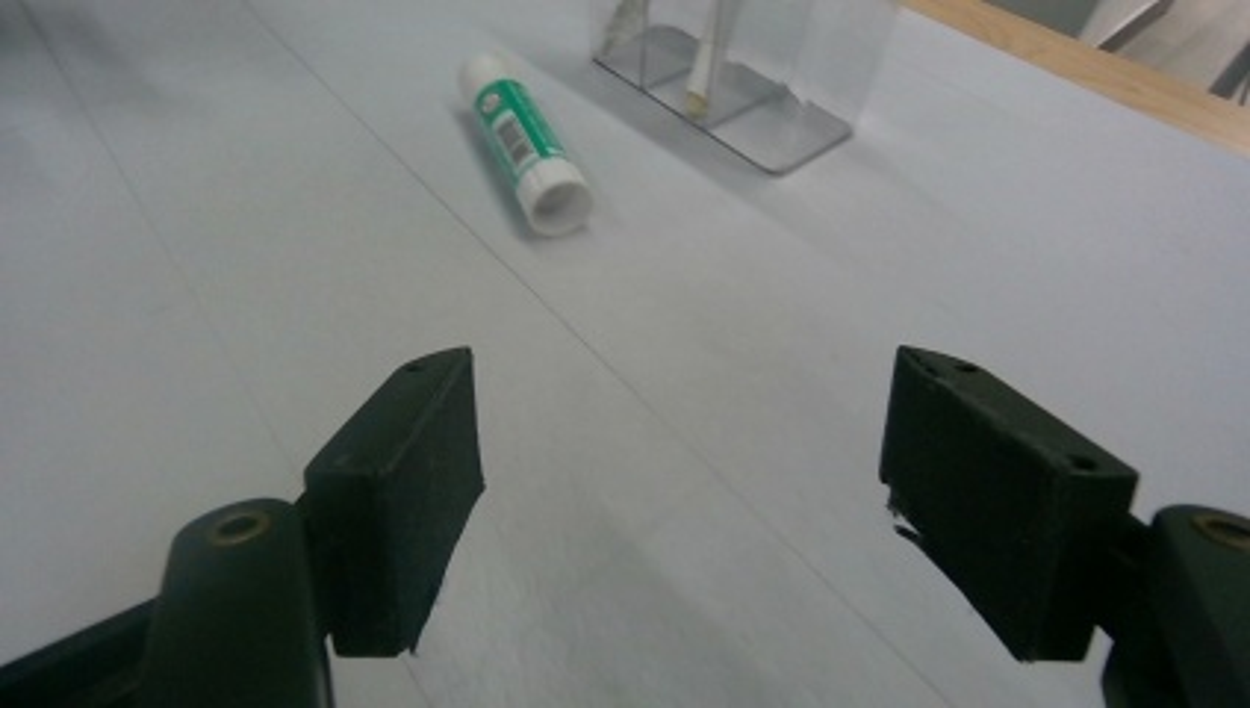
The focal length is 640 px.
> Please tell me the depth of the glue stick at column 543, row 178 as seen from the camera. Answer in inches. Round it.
Close to 9 in.
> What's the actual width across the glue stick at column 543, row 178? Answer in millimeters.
Just about 23 mm.
